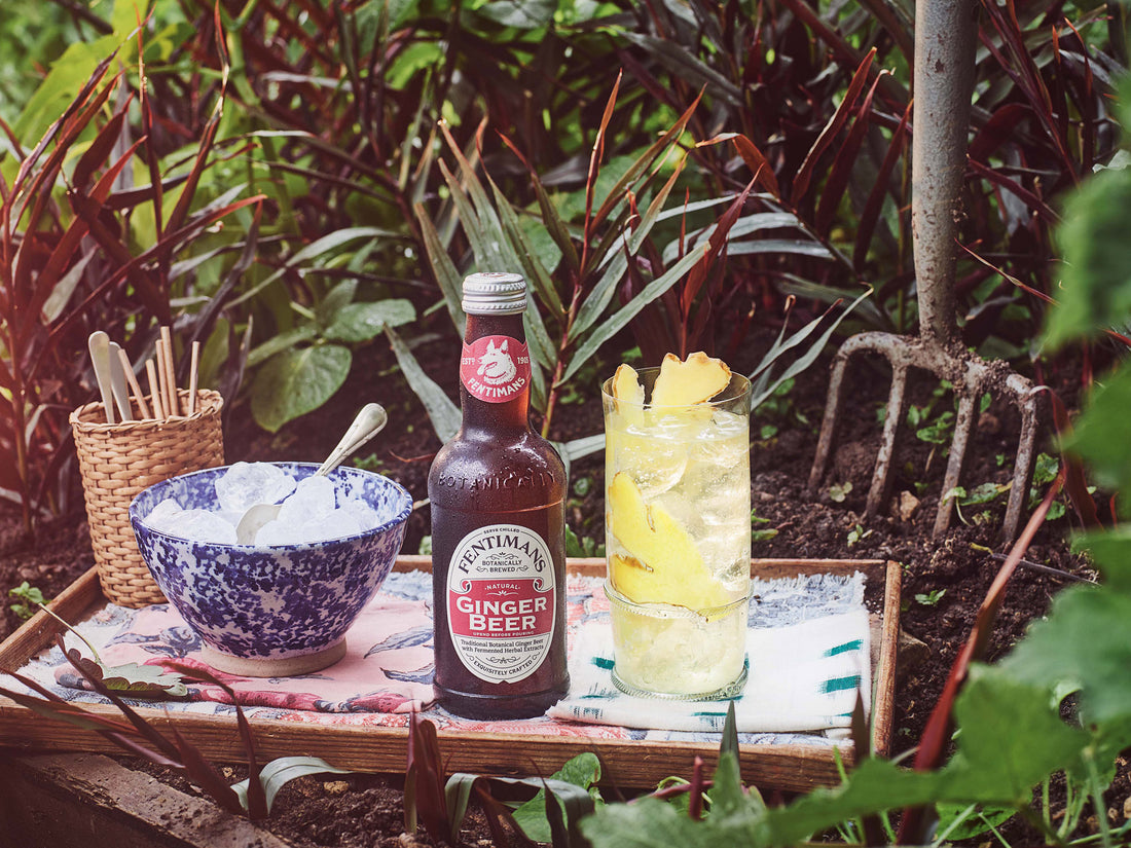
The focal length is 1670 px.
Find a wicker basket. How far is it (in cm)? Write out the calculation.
Location: (134, 473)
Edges: (102, 588), (183, 389)
Apparent span = √((183 - 102)² + (588 - 389)²) = 215 px
Real span ≈ 11.6 cm
Depth = focal length × real span / apparent span = 1670 × 11.6 / 215 = 90.1 cm
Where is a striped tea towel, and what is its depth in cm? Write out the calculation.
Location: (779, 667)
Edges: (551, 708), (868, 644)
Apparent span = √((868 - 551)² + (708 - 644)²) = 323 px
Real span ≈ 15.4 cm
Depth = focal length × real span / apparent span = 1670 × 15.4 / 323 = 79.6 cm
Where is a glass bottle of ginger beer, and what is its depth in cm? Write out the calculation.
Location: (499, 527)
Edges: (493, 272), (502, 716)
Apparent span = √((502 - 493)² + (716 - 272)²) = 444 px
Real span ≈ 19.7 cm
Depth = focal length × real span / apparent span = 1670 × 19.7 / 444 = 74.1 cm
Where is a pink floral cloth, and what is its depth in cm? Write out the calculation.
Location: (359, 674)
Edges: (36, 657), (828, 736)
Apparent span = √((828 - 36)² + (736 - 657)²) = 796 px
Real span ≈ 39.4 cm
Depth = focal length × real span / apparent span = 1670 × 39.4 / 796 = 82.7 cm
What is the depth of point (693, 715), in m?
0.747
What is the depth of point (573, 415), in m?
1.136
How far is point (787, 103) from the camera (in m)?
1.088
